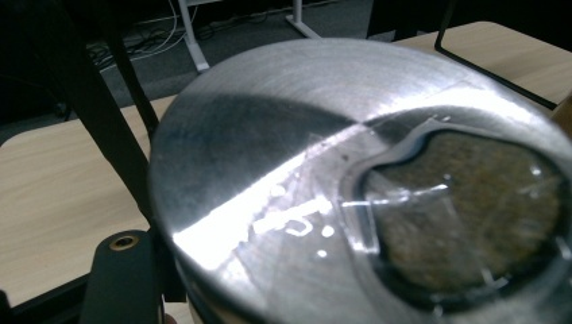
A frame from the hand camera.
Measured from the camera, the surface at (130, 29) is 205 cm away.
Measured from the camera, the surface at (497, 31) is 52 cm away.
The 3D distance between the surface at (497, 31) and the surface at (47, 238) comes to 71 cm.
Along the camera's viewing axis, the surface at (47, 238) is 25 cm out.
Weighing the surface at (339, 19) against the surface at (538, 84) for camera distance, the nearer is the surface at (538, 84).
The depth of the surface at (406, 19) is 152 cm.
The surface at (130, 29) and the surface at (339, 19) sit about 152 cm from each other.
